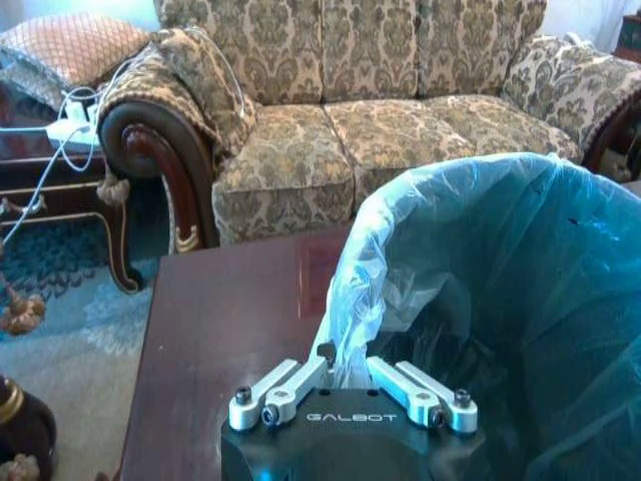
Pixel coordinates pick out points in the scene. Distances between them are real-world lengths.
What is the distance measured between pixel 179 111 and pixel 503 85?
1.712m

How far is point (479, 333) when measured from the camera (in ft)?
1.063

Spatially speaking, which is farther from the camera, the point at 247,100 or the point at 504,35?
the point at 504,35

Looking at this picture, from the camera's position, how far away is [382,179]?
4.066ft

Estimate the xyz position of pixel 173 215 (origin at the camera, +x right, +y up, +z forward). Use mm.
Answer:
(-546, 72, 1180)

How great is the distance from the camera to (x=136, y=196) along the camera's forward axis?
4.014 feet

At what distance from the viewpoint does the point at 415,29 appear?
1664mm

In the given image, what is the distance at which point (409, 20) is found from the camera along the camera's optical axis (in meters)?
1.643

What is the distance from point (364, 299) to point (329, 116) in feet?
4.685

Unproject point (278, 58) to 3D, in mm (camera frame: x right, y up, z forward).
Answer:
(-214, 651, 1540)

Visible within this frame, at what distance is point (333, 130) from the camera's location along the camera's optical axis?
1.452 m

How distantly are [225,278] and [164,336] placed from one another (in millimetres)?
158

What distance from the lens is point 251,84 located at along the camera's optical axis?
1.533m

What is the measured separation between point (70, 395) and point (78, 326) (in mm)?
251

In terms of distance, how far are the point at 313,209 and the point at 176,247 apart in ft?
1.717

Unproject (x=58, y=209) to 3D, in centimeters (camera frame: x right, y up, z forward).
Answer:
(-96.0, 8.7, 116.9)

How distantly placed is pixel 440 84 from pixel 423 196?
1.713 meters

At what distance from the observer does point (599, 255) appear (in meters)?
0.243

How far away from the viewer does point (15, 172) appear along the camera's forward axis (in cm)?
108.5

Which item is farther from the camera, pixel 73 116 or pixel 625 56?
pixel 625 56

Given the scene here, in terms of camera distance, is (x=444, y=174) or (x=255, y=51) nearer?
(x=444, y=174)

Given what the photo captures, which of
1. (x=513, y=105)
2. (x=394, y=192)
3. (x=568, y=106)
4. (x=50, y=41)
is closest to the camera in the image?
(x=394, y=192)

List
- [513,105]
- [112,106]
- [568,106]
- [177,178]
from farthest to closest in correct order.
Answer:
[513,105] → [568,106] → [177,178] → [112,106]
